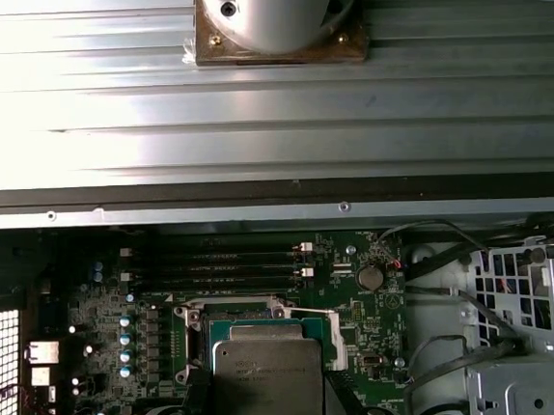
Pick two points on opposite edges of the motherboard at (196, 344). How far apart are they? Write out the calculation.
True size ≈ 27.9 cm
Endpoints: (73, 345), (406, 343)
Size in the image = √((406 − 73)² + (345 − 343)²) = 333 px
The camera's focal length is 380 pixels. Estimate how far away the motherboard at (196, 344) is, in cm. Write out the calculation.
Depth = focal length × true size ÷ size in the image = 380 × 27.9 ÷ 333 = 31.8 cm
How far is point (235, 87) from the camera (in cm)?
34.6
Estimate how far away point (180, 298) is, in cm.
32.3
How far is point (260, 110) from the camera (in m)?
0.34
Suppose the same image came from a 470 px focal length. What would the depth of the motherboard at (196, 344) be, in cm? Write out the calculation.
Depth = focal length × true size ÷ size in the image = 470 × 27.9 ÷ 333 = 39.4 cm
